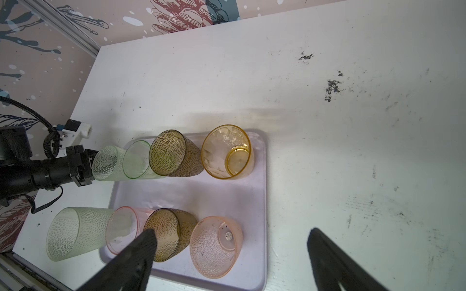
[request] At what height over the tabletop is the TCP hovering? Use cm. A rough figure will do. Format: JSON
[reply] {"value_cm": 22}
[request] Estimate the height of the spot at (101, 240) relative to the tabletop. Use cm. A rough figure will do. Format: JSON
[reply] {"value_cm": 7}
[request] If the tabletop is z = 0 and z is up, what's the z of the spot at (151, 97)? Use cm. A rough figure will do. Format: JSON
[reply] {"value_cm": 0}
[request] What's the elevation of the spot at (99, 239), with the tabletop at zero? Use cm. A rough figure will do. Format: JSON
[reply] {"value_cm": 7}
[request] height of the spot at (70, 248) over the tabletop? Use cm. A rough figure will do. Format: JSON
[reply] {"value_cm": 11}
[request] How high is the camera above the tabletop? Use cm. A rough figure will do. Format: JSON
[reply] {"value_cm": 32}
